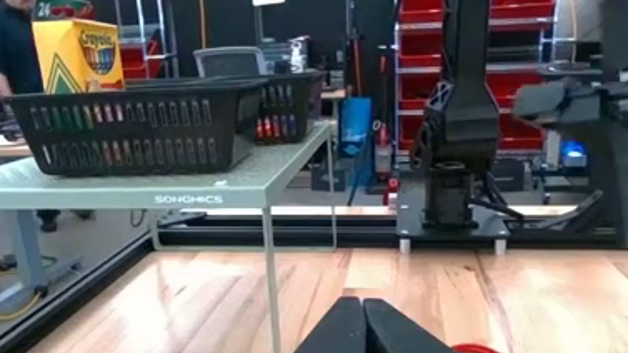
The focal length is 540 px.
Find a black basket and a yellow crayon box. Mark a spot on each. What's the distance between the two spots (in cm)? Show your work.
Black basket: at (167, 127), depth: about 33.3 cm
Yellow crayon box: at (79, 52), depth: about 34.1 cm
Gap across the image: about 7.7 cm
Depth gap = 34.1 - 33.3 = 0.8 cm
Distance = sqrt(gap across the image^2 + depth gap^2) = sqrt(7.7^2 + 0.8^2) = 7.7 cm
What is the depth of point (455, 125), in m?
0.560
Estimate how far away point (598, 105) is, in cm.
31.0
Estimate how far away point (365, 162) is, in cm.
356.5
